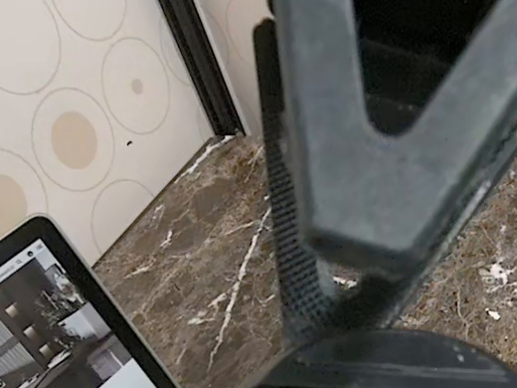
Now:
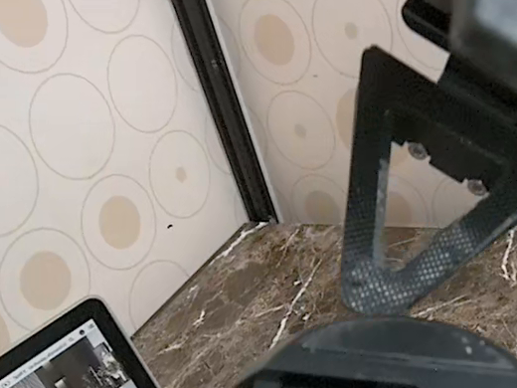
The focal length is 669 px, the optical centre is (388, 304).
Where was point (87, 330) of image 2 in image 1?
[36, 251]
